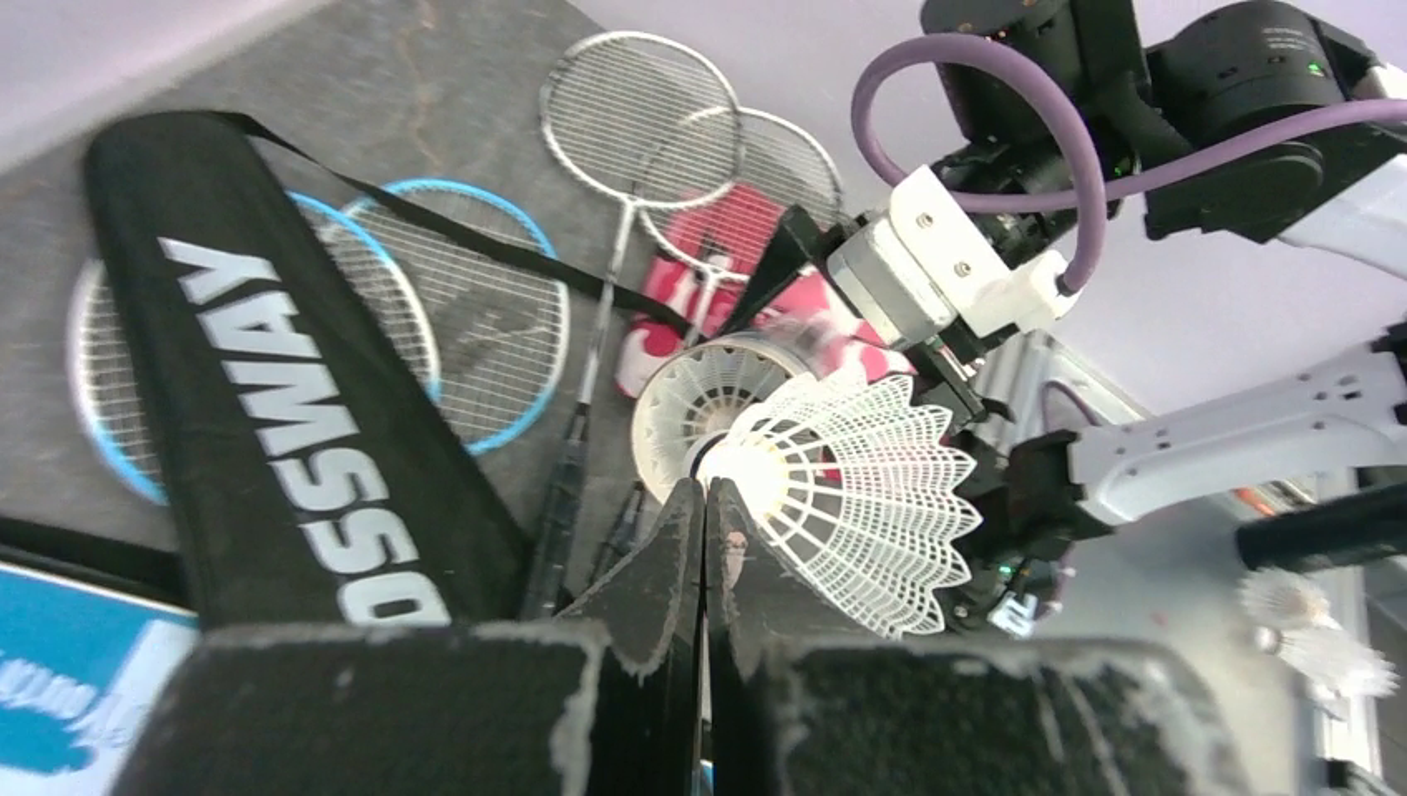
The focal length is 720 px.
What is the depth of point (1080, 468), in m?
0.535
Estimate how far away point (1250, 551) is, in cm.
80.5
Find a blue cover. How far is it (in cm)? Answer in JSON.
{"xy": [95, 645], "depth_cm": 36.2}
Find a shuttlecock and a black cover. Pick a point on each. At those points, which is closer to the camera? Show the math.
Shuttlecock: at (1281, 596), depth ≈ 77.1 cm
Black cover: at (384, 529), depth ≈ 43.2 cm
Compare the depths: 43.2 < 77.1
Closer: black cover
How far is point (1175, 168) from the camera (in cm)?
26.2
